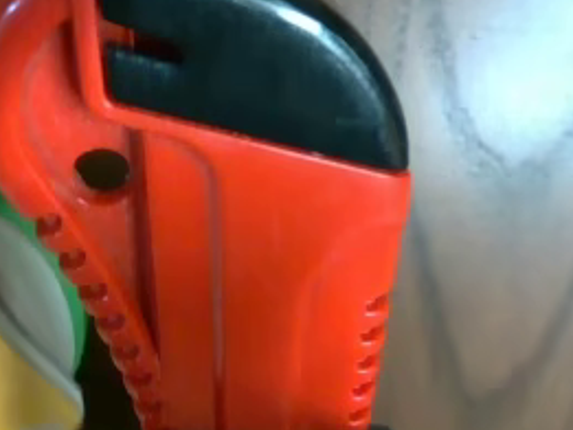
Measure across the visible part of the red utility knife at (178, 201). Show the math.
Actual size ≈ 3.3 cm
Endpoints: (66, 272), (382, 74)
Apparent size = √((382 − 66)² + (272 − 74)²) = 373 px
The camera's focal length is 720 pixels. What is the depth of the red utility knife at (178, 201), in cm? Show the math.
Depth = focal length × actual size / apparent size = 720 × 3.3 / 373 = 6.4 cm
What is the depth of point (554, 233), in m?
0.262
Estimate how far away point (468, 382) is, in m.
0.283
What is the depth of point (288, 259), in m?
0.065
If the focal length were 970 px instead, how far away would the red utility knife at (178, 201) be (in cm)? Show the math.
Depth = focal length × actual size / apparent size = 970 × 3.3 / 373 = 8.6 cm
